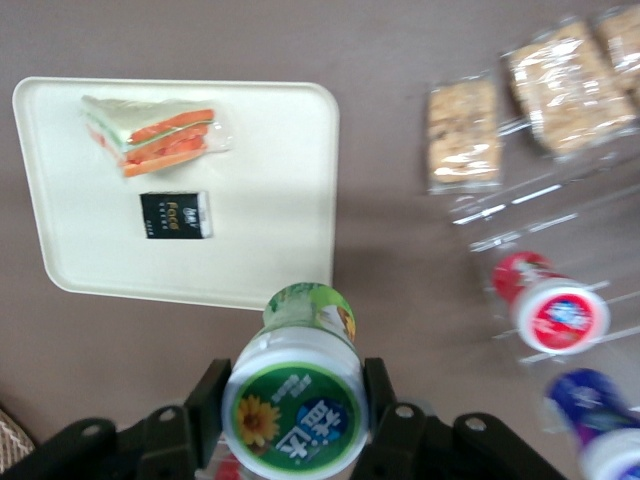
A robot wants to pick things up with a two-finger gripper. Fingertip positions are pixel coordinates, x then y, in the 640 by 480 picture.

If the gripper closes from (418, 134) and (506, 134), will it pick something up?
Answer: Yes

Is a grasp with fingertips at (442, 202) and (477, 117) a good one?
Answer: No

